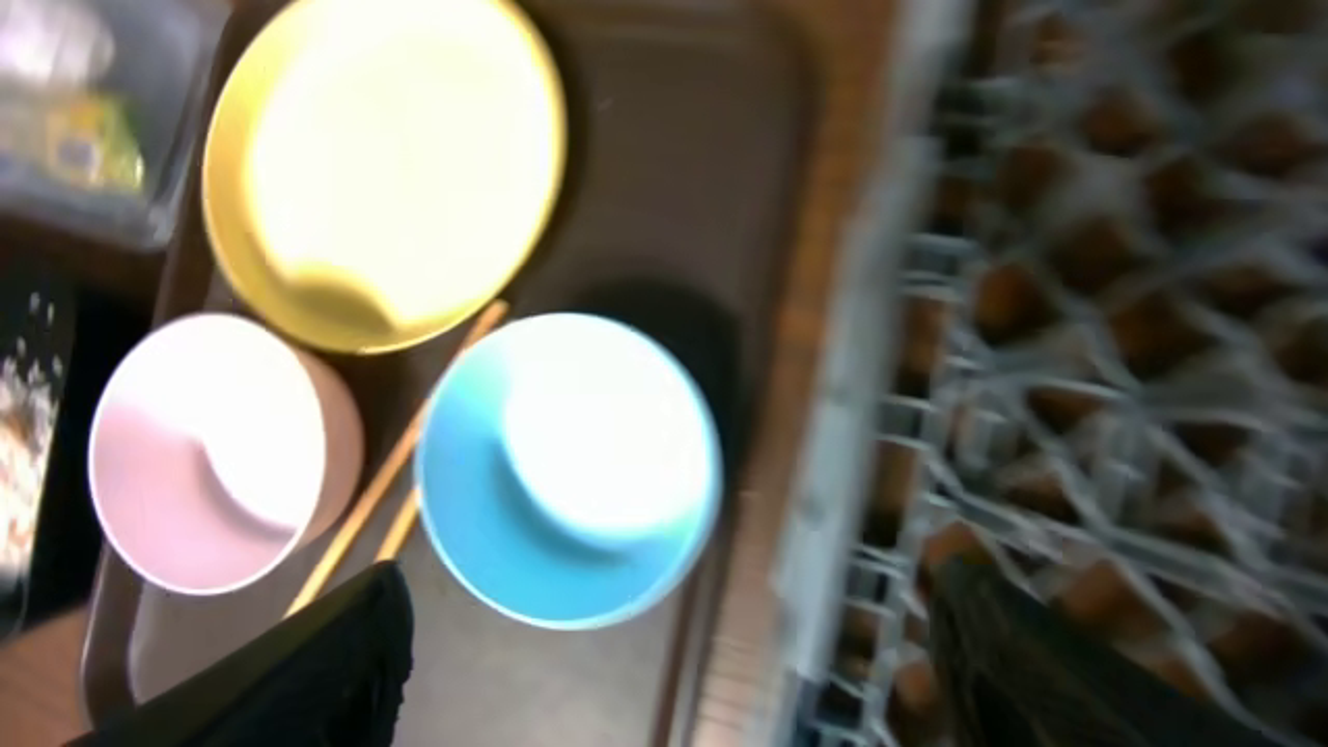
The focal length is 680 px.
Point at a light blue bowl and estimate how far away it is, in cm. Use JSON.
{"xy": [569, 579], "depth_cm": 28.1}
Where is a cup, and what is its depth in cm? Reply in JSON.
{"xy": [229, 432], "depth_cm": 32.7}
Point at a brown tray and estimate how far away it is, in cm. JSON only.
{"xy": [689, 92], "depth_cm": 30.3}
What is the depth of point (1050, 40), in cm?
27.0
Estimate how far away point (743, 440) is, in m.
0.29
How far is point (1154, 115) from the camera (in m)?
0.26
